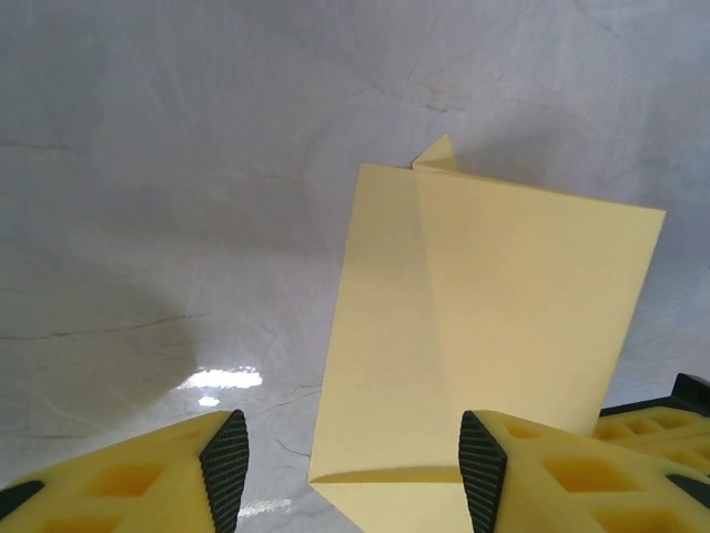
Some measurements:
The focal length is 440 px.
**Question:** Distance of the spot at pixel column 670, row 259 from the lens, in centimetres? Round it.
**Answer:** ~27 cm.

**Question:** From this vantage point, how far off is the paper at column 488, row 322, in centimetres? Round it.
**Answer:** ~13 cm.

**Question:** Is the spot at pixel column 568, row 328 or is the spot at pixel column 295, row 270 the farther one from the camera?
**Answer:** The spot at pixel column 568, row 328.

**Question:** how far is it the spot at pixel column 122, row 188 to the paper at column 488, row 322
[centimetres] Round it.
**Answer:** ~11 cm.

